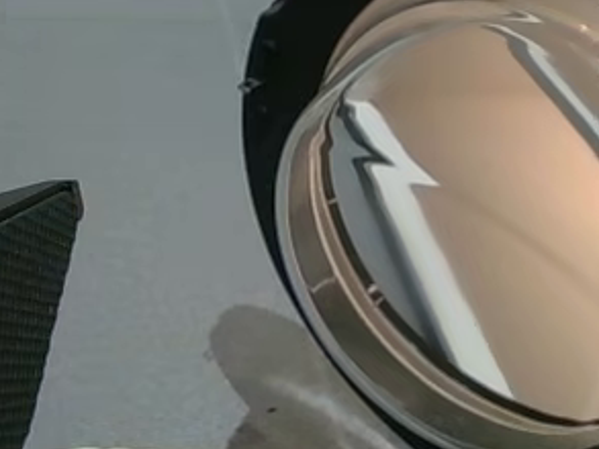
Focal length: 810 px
How far does the point at (x=581, y=435) lie from the point of view of this shot?
0.428 meters
When you look at this picture and think about how far things are from the camera, which would you say is nearer, the point at (x=246, y=284) or the point at (x=113, y=119)?
the point at (x=246, y=284)
Camera distance of the point at (x=170, y=260)?
0.924 meters
I'm trying to figure out if the point at (x=127, y=19) or the point at (x=158, y=337) is closer to the camera. Which?
the point at (x=158, y=337)
